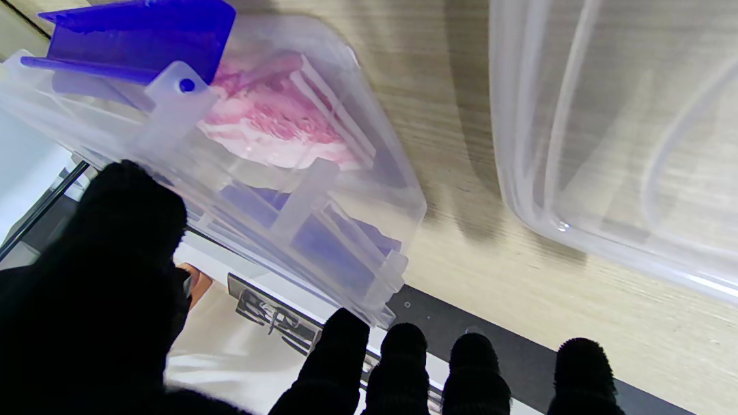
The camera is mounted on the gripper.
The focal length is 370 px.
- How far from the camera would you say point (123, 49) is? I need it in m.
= 0.111
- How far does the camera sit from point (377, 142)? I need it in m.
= 0.135
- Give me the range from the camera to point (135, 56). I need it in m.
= 0.107
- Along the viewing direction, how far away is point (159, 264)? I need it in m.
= 0.069
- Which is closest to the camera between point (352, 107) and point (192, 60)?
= point (192, 60)
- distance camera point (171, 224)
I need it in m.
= 0.076
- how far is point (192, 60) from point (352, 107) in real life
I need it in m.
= 0.052
